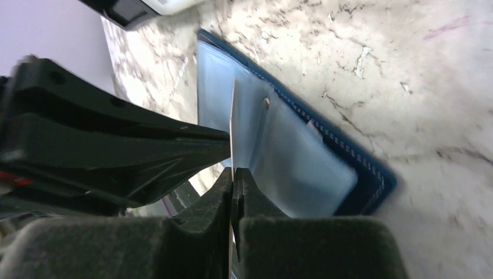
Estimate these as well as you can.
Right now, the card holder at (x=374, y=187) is 7.4 centimetres from the gripper tips.
